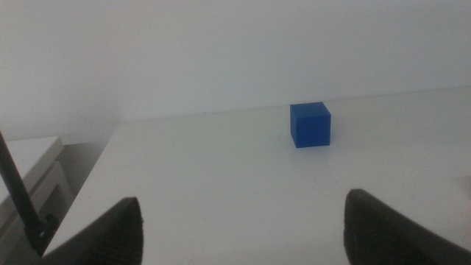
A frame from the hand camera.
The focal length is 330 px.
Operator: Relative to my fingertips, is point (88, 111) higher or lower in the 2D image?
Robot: higher
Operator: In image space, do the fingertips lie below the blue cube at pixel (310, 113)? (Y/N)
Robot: Y
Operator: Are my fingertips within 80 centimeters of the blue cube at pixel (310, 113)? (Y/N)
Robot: Y
